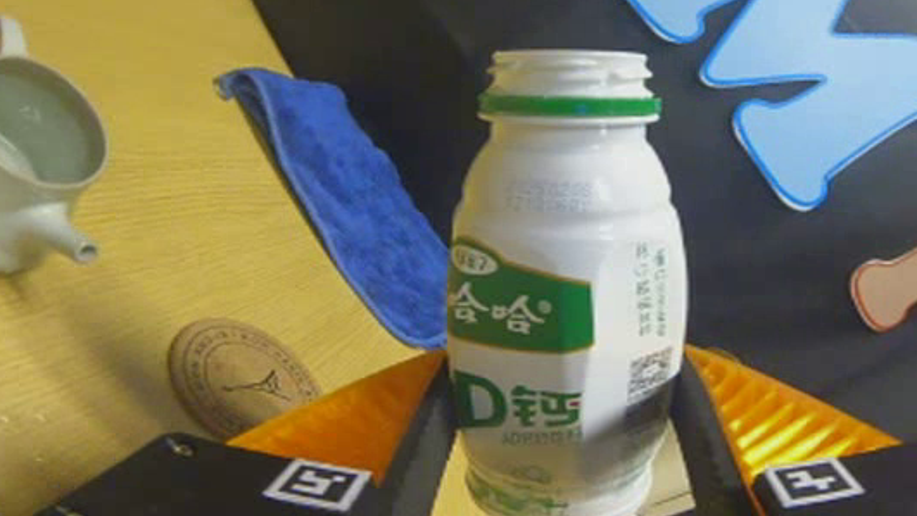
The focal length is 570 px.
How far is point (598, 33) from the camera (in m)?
0.596
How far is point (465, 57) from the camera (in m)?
0.617
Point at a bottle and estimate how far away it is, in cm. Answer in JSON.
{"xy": [569, 270], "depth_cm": 11.4}
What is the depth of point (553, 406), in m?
0.118
